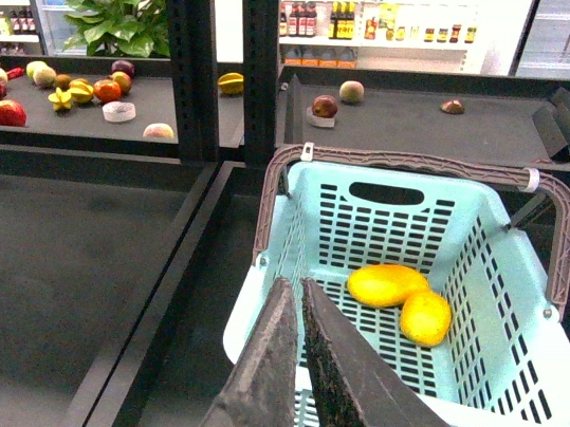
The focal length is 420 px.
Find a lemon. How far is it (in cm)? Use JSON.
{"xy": [426, 311], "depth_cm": 55.9}
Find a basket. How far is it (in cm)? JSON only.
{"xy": [503, 361], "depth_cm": 42.0}
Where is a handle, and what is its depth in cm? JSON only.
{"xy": [528, 180], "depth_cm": 37.9}
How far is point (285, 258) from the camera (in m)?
0.537
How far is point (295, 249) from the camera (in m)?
0.607
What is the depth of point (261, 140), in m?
0.897
